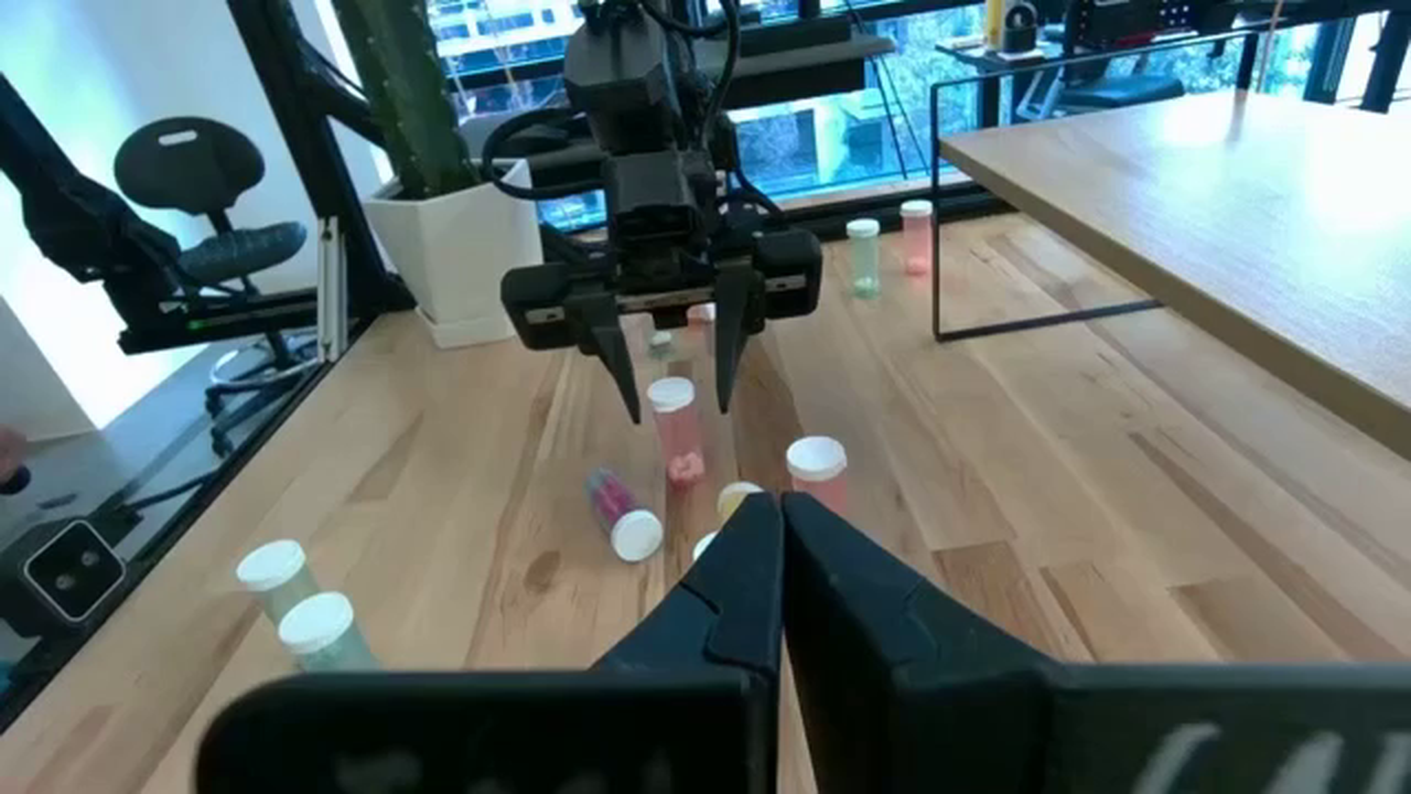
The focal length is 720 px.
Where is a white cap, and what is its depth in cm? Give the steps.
Location: (816, 455)
Opposite edges: (788, 458), (845, 458)
Size in the image = 845 - 788 = 57 px
Real size ≈ 2.6 cm
Distance = focal length * real size / size in the image = 720 * 2.6 / 57 = 32.8 cm
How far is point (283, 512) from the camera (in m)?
0.46
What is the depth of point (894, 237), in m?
0.73
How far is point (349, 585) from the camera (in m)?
0.39
